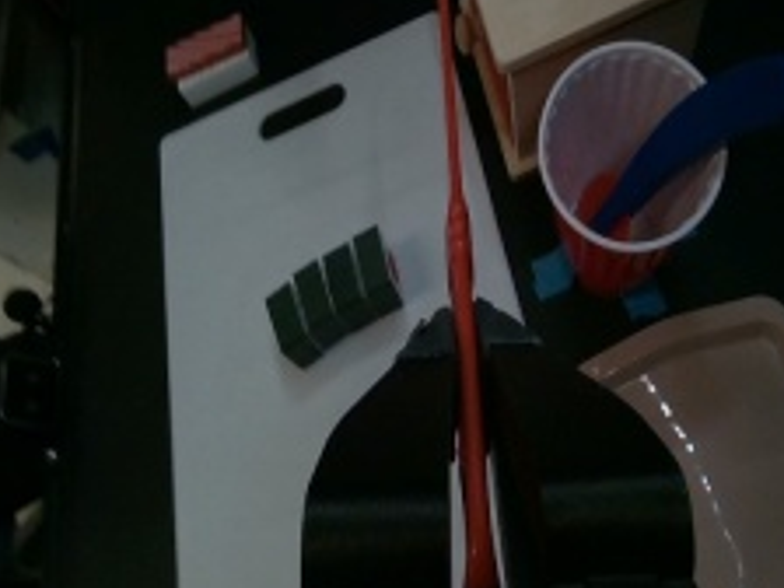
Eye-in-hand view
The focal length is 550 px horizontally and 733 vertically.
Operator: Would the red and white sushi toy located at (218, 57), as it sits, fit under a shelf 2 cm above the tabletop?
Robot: no
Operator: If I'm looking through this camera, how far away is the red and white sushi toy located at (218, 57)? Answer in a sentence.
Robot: I'd estimate 49 cm.
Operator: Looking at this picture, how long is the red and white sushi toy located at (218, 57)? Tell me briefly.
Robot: Somewhere around 8 cm.
